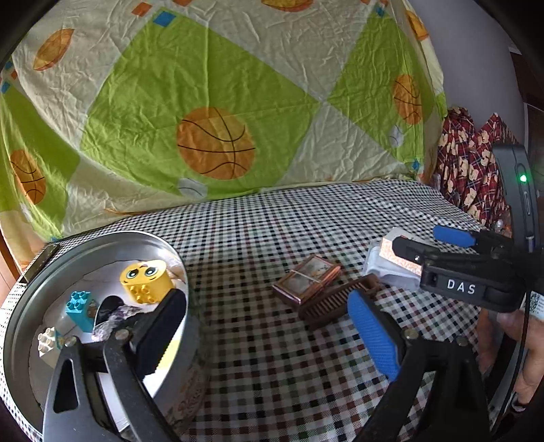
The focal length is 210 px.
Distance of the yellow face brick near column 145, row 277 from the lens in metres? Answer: 0.194
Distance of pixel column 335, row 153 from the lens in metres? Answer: 0.457
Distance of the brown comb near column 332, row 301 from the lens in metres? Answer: 0.192
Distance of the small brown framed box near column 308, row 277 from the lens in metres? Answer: 0.217
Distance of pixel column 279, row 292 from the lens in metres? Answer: 0.210
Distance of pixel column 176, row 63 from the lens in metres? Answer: 0.268
